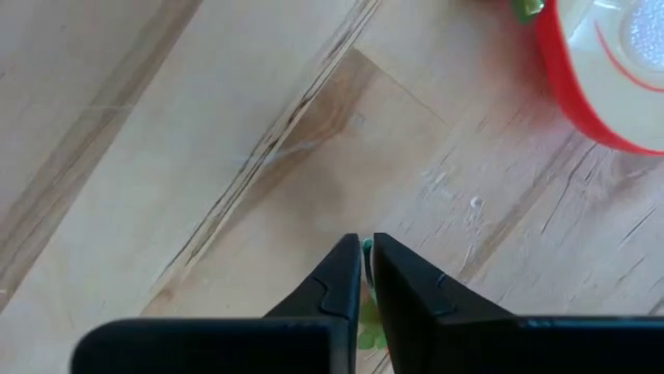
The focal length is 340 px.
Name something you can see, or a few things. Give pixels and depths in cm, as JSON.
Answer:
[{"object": "red-rimmed halved fruit", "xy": [612, 73], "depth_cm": 8.7}]

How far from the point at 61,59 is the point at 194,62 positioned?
0.124 ft

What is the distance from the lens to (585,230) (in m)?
0.13

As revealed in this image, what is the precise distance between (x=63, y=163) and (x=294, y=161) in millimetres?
72

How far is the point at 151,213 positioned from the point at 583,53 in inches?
5.32

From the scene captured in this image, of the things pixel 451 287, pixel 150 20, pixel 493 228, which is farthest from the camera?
pixel 493 228

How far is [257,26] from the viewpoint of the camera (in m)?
0.10

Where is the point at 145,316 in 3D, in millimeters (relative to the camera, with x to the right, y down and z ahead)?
(-68, 45, 117)

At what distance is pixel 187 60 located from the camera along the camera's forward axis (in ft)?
0.33

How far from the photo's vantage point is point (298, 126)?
0.357ft

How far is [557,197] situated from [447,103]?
5.7 cm

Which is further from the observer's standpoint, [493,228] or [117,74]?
[493,228]

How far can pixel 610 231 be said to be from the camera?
0.13 metres

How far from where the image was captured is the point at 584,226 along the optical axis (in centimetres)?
12.8

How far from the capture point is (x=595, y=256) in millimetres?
131

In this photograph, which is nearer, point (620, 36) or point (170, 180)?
point (620, 36)

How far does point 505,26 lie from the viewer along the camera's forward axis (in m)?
0.11

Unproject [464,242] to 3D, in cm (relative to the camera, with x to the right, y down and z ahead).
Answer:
(4.7, 2.1, 12.4)
